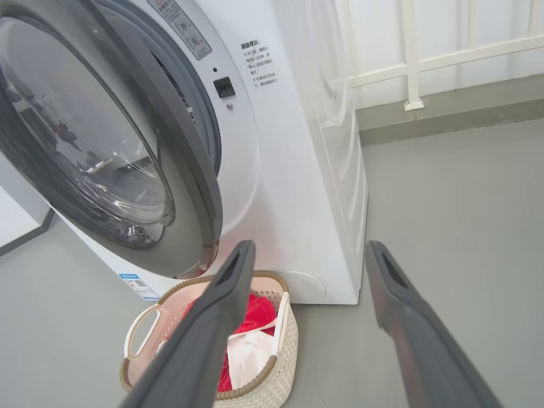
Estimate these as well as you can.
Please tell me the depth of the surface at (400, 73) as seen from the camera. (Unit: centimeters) 100.1
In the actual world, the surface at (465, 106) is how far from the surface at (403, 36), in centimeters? 34.3
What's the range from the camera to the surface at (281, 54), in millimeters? 301
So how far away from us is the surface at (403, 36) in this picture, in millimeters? 961
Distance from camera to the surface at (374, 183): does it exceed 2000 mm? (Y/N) N
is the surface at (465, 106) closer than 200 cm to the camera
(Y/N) Y
